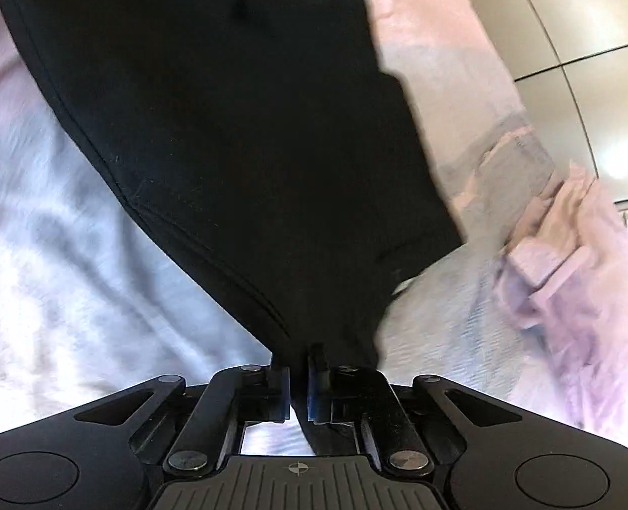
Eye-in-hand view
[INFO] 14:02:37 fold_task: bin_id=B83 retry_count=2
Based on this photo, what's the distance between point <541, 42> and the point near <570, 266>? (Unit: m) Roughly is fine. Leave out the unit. 1.54
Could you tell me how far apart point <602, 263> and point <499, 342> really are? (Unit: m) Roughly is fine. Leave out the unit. 0.32
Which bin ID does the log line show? The log line shows bin ID B83.
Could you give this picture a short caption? Gripper holding dark fabric
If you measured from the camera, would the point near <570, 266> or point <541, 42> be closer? point near <570, 266>
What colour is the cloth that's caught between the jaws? Black
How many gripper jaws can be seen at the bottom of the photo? Two
